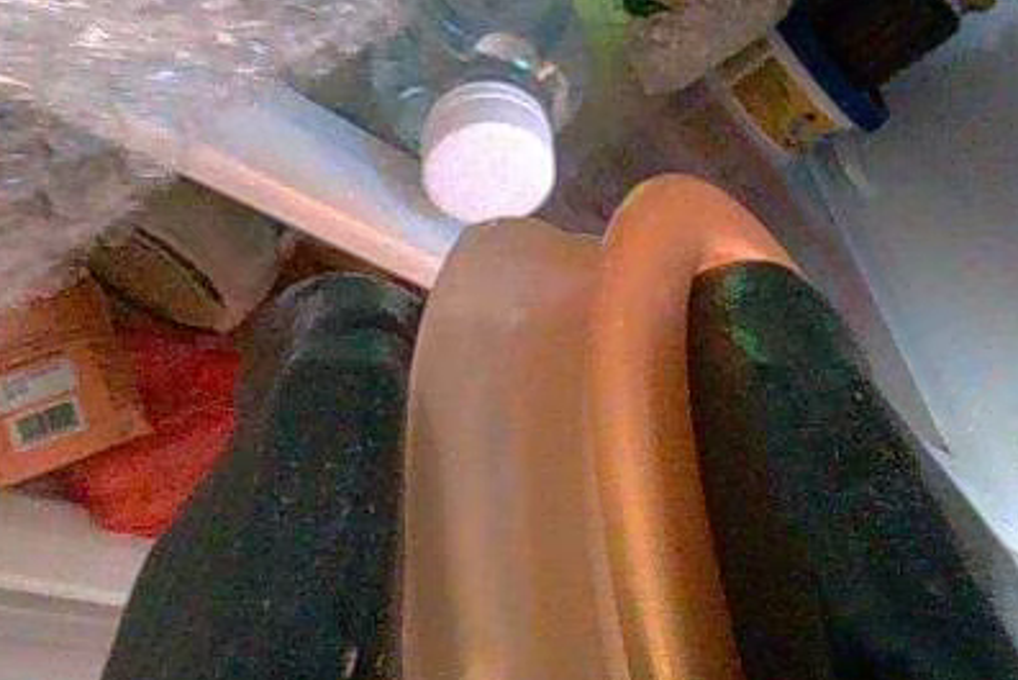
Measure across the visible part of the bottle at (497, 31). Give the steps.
Physical size ≈ 4.2 cm
Edges: (414, 15), (580, 48)
Size in pixels = sqrt((580 - 414)^2 + (48 - 15)^2) = 169 px
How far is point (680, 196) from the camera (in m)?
0.107
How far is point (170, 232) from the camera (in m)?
0.341
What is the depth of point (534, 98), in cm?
23.8
